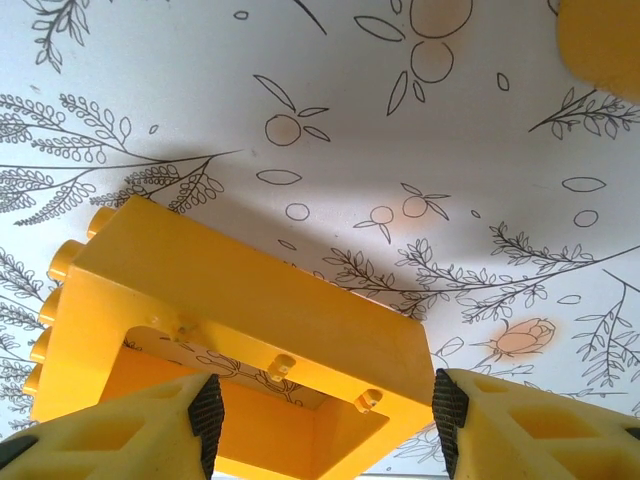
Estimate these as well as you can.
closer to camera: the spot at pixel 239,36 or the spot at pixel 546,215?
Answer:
That would be the spot at pixel 239,36.
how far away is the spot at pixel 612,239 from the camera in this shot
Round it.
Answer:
11 centimeters from the camera.
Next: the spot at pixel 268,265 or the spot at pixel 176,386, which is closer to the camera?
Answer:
It's the spot at pixel 176,386.
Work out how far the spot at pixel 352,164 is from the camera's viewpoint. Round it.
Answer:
About 10 centimeters from the camera.
